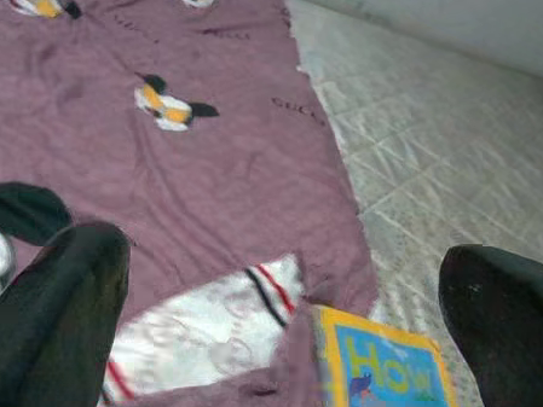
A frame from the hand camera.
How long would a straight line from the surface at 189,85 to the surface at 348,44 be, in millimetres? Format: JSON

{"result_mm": 651}

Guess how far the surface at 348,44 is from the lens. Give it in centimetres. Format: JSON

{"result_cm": 131.4}

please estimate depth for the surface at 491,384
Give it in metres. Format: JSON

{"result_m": 0.085}

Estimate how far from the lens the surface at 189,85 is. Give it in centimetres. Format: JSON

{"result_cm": 80.3}

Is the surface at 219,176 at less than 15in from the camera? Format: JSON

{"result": false}

